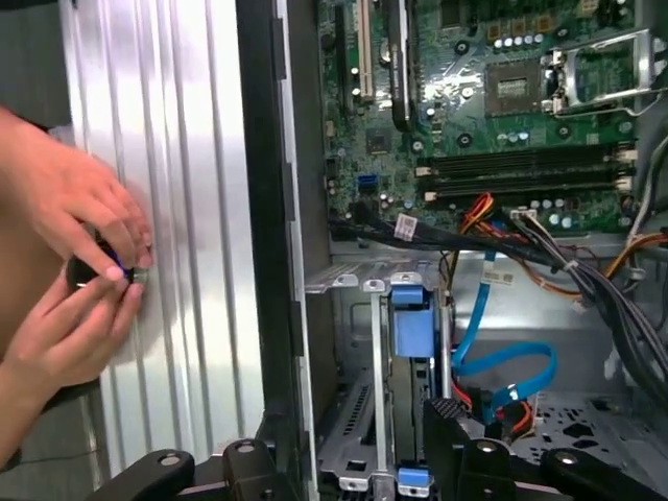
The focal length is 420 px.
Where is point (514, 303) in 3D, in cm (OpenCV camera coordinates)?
(16.0, 4.2, 36.2)

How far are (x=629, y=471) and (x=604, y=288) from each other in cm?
11.7

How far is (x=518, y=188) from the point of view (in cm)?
32.7

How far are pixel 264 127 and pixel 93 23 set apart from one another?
14.06 inches

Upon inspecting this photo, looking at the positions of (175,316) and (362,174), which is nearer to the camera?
(362,174)

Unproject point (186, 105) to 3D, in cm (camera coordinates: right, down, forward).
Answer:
(-14.9, -15.3, 42.2)

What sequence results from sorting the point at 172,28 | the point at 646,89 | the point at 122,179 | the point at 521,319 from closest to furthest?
the point at 646,89 < the point at 521,319 < the point at 172,28 < the point at 122,179

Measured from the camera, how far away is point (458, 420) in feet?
0.432

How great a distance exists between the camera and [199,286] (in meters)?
0.438

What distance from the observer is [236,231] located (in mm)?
421

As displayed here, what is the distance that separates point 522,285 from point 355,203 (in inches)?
6.46

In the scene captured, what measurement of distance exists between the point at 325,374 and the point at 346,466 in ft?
0.318

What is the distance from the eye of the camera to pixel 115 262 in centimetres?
39.4

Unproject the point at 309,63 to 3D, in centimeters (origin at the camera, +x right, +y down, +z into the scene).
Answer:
(-1.8, -15.5, 33.4)

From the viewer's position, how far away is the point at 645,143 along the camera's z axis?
31.9cm

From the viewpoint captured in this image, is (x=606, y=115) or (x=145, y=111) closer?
(x=606, y=115)

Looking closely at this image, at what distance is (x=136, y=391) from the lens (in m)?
0.471

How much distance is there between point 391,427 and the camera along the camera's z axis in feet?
0.796

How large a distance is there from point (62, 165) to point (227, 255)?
0.187 meters

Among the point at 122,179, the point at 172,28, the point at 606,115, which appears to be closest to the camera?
the point at 606,115

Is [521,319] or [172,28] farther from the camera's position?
[172,28]

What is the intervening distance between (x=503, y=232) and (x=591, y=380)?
0.168 meters

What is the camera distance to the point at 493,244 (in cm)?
28.7
